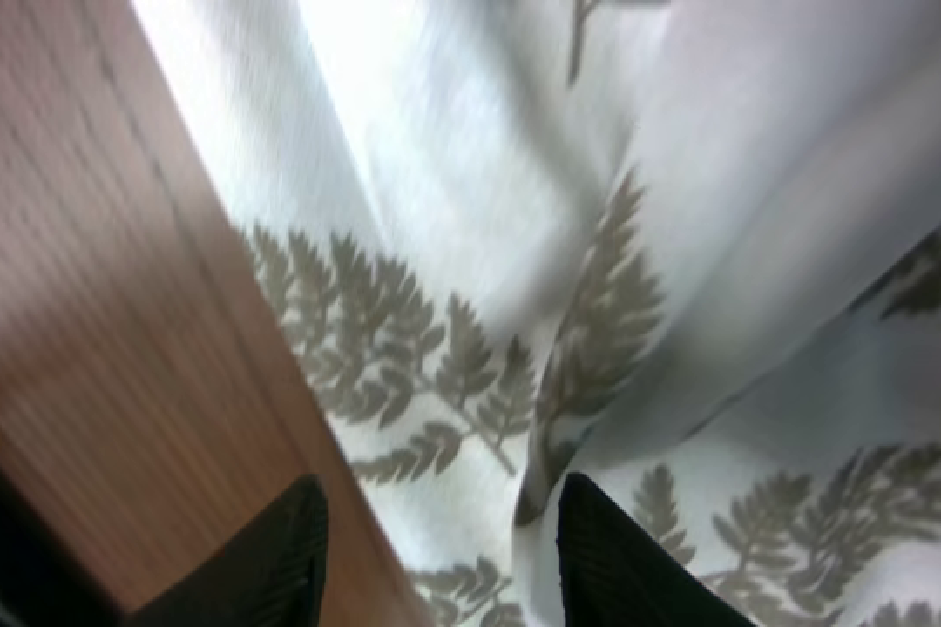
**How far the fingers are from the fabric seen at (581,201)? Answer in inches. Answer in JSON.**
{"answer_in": 2.4}

